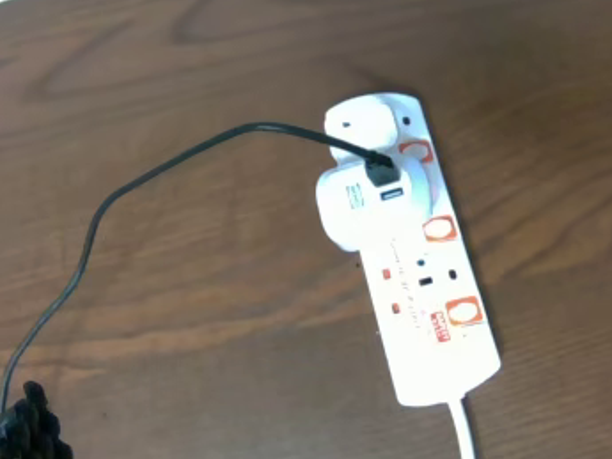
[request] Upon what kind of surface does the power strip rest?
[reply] The power strip rests on a brown surface with a wood-grain appearance.
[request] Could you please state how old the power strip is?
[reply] The age of the power strip cannot be determined from the photo.
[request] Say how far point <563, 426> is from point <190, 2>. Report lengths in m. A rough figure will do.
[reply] roughly 0.42 meters
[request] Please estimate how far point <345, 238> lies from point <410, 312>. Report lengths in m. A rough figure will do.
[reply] roughly 0.06 meters
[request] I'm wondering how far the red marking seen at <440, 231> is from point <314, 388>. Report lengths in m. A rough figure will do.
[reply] roughly 0.13 meters
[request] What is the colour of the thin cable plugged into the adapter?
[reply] The thin cable plugged into the adapter is black.
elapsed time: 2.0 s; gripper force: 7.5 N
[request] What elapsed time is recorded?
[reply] The recorded elapsed time is 2.0 s.
